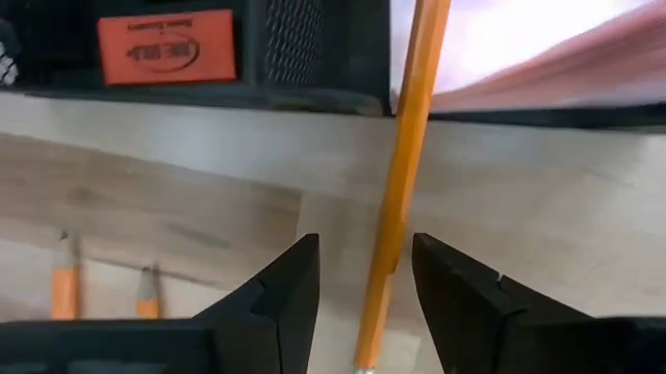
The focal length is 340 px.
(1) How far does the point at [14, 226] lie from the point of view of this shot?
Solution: 0.135 m
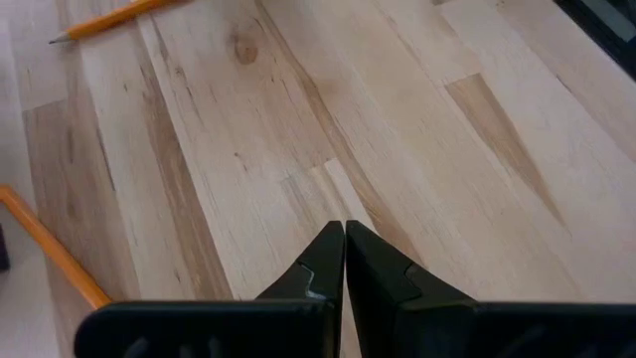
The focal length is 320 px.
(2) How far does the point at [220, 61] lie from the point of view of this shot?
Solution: 0.233 m
